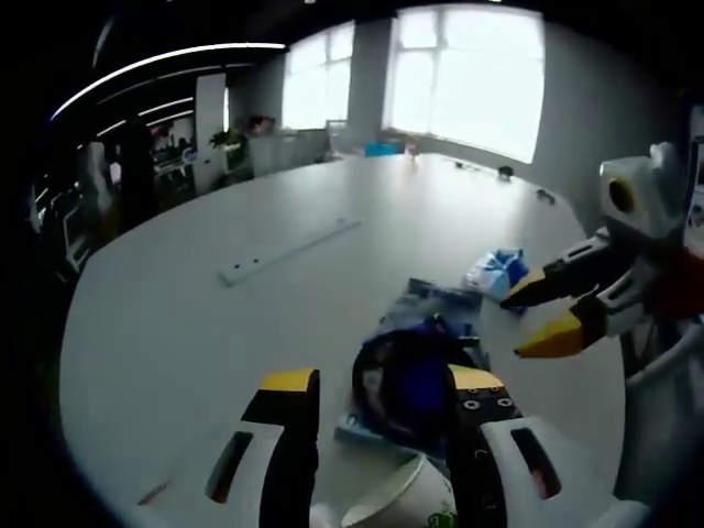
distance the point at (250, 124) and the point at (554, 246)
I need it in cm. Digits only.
307.2
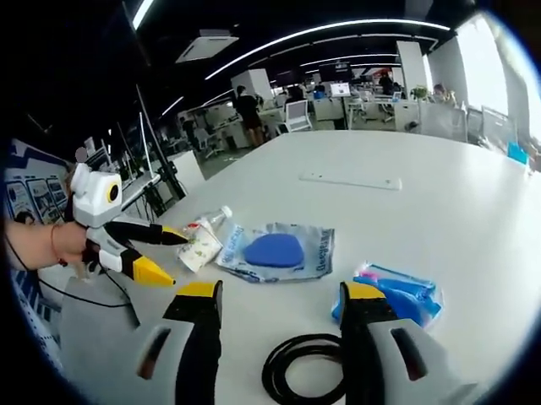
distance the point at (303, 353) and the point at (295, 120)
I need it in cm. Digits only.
300.1
